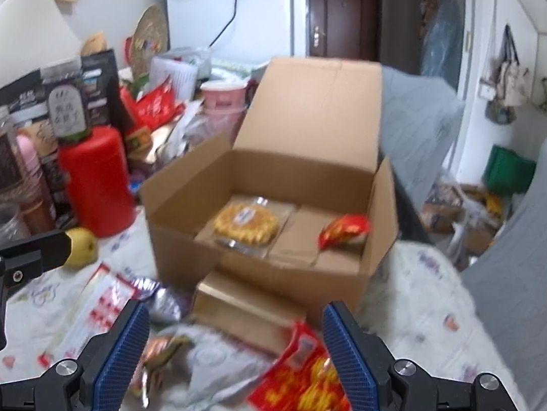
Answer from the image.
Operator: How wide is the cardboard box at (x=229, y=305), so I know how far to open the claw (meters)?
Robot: 0.049 meters
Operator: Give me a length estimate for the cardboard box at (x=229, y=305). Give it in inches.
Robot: 3.6 inches
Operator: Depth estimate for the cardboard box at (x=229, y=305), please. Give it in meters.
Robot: 0.262 meters
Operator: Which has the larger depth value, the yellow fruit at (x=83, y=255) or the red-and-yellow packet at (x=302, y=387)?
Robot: The yellow fruit
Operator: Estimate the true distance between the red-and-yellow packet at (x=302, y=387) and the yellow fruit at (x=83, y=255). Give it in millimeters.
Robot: 314 millimeters
